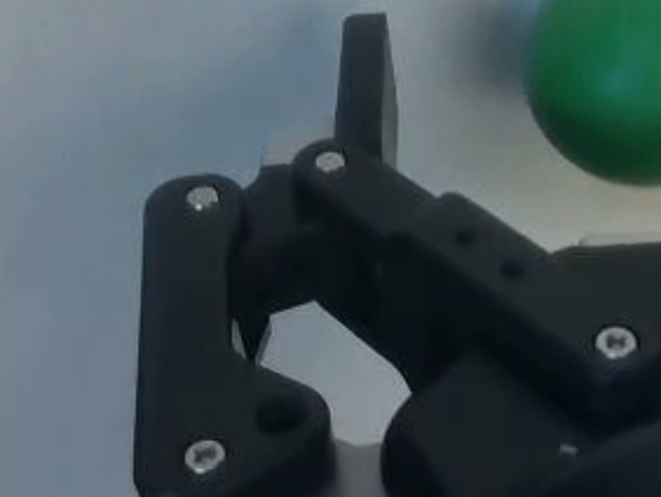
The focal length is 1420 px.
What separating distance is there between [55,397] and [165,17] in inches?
4.30

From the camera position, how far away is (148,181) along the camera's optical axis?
0.299 metres

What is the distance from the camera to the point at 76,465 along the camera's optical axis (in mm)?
357

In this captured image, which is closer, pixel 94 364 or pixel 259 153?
pixel 259 153

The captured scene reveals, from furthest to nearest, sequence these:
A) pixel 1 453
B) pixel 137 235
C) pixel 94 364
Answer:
pixel 1 453 → pixel 94 364 → pixel 137 235

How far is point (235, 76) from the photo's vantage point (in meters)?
0.280

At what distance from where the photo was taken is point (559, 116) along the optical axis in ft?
0.774

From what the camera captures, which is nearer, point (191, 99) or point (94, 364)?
point (191, 99)

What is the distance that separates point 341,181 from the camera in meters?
0.175

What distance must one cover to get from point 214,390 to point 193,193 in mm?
39

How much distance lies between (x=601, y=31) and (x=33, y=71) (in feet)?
0.381

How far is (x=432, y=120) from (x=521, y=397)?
0.148 meters

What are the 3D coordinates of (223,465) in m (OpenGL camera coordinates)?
(-0.011, -0.022, -0.145)

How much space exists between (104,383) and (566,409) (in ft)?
0.707

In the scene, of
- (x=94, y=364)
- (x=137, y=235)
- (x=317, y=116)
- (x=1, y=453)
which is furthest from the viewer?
(x=1, y=453)

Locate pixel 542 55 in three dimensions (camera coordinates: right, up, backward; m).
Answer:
(0.035, 0.033, -0.236)

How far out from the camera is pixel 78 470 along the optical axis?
1.175 feet

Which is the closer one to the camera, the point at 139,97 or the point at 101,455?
the point at 139,97

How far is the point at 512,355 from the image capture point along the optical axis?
14.3 cm

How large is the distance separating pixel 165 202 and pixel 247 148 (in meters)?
0.107

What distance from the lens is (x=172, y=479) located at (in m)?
0.144

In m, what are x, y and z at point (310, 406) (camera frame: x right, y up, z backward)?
(-0.002, -0.017, -0.150)

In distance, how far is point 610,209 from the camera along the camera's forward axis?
0.291 metres
